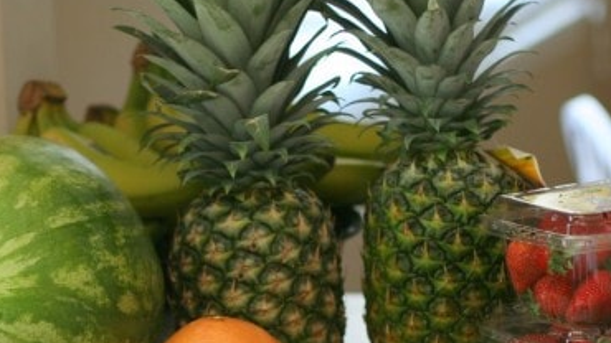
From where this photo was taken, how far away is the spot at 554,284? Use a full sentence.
The range from the camera to the spot at 554,284 is 45.4 inches.
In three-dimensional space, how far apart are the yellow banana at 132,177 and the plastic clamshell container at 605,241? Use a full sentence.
The direct distance between the yellow banana at 132,177 and the plastic clamshell container at 605,241 works out to 15.2 inches.
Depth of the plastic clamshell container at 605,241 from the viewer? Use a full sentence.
The scene depth at the plastic clamshell container at 605,241 is 44.8 inches.
